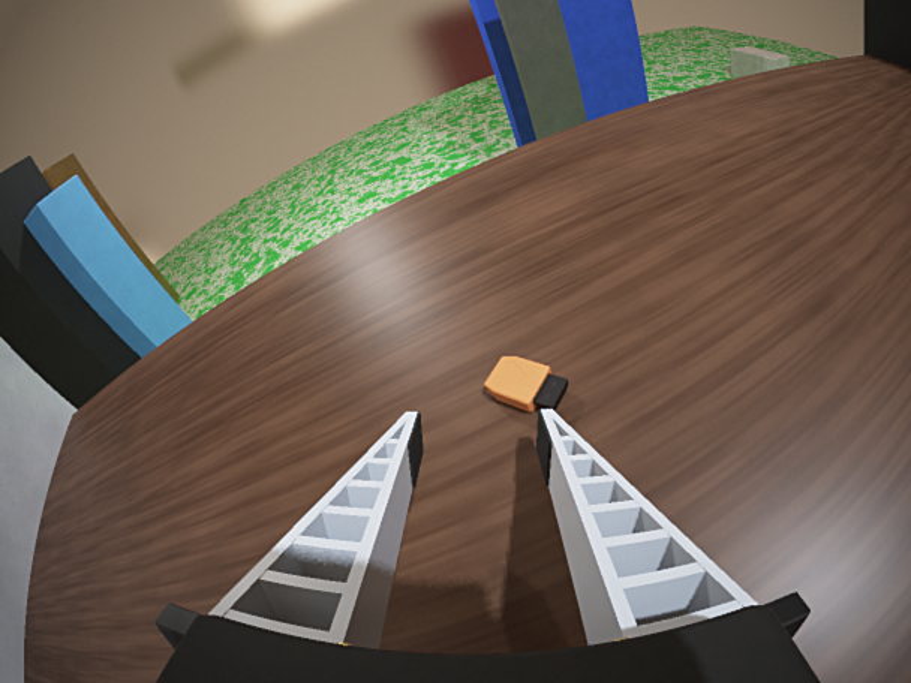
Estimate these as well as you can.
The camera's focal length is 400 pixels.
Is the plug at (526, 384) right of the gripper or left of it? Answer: right
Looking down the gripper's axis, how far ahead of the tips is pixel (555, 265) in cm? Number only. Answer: 9.2
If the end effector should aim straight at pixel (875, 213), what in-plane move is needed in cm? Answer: right 24.8; up 9.7
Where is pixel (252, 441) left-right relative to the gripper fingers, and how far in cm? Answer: left 12.6
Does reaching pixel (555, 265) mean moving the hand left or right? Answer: right
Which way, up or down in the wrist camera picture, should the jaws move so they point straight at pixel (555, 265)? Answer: up
